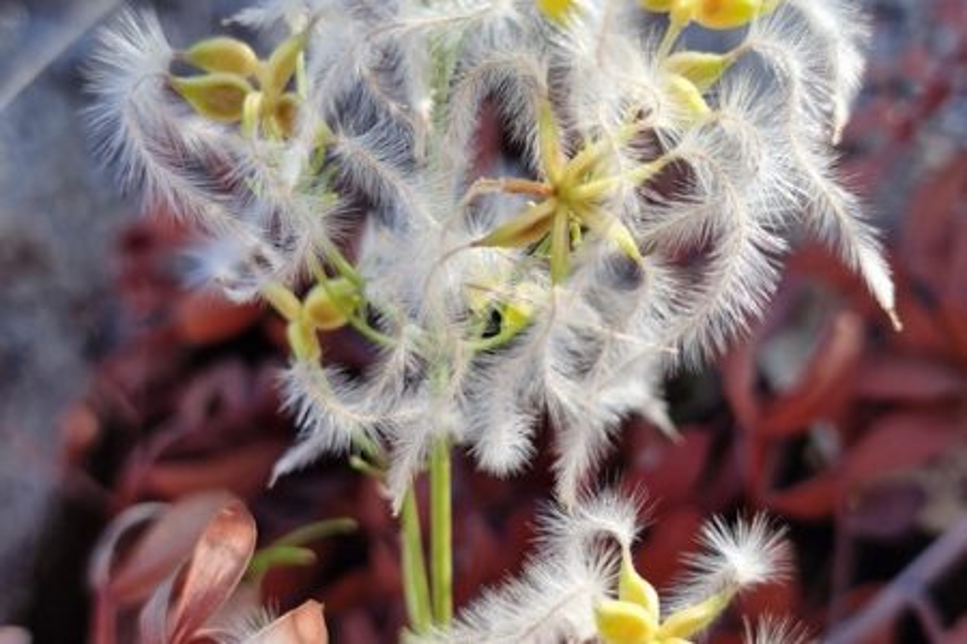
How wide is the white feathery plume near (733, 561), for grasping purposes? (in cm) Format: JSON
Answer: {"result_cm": 0.7}
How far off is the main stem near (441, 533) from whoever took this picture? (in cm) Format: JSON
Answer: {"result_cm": 22.2}
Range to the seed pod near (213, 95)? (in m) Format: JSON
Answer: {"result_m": 0.214}
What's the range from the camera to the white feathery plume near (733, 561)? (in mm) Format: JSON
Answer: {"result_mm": 208}
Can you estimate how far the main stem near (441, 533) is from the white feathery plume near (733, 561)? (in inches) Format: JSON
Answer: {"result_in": 1.2}
